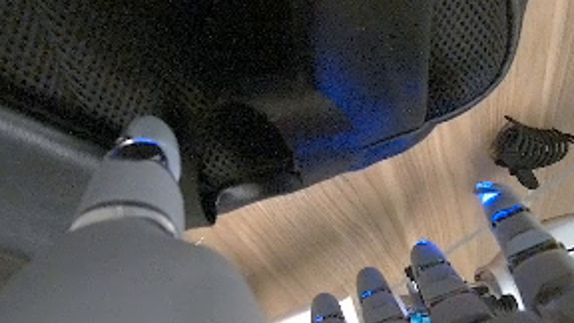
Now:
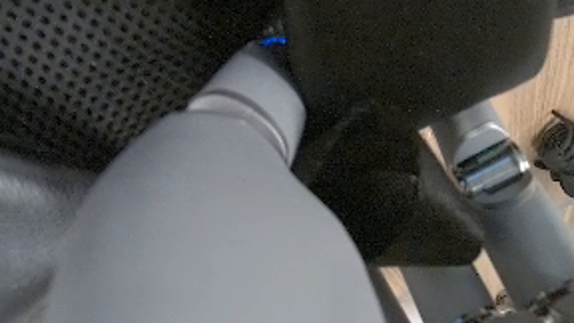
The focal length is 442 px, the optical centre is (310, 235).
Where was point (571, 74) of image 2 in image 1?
[517, 85]
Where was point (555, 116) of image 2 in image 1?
[508, 121]
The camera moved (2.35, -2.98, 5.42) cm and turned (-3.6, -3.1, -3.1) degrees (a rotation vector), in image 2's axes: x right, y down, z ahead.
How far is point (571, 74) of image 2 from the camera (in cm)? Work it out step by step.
Match in image 1: (517, 85)
Lens distortion: small, but non-square pixels can throw off triangulation
Estimated depth ≈ 32.6 cm
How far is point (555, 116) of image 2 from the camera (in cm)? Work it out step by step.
Match in image 1: (508, 121)
Lens distortion: small, but non-square pixels can throw off triangulation
Estimated depth ≈ 36.2 cm
